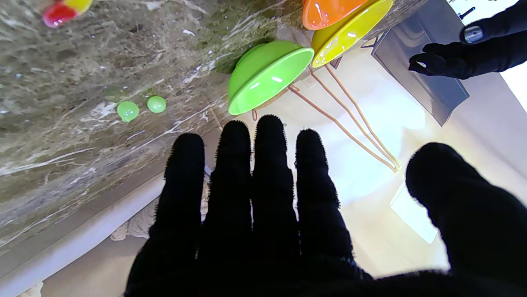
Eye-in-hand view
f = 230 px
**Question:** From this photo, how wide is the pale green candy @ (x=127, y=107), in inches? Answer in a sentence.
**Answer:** The breadth of the pale green candy @ (x=127, y=107) is about 0.8 in.

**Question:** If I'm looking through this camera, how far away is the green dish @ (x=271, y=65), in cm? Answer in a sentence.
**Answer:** The green dish @ (x=271, y=65) lies at roughly 26.4 cm from the camera.

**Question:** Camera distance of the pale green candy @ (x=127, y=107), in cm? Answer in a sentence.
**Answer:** From the viewpoint of this photo, the pale green candy @ (x=127, y=107) is 23.1 cm away.

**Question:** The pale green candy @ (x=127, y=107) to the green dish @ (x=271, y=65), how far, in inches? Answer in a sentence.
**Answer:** The direct distance between the pale green candy @ (x=127, y=107) and the green dish @ (x=271, y=65) works out to 6.5 in.

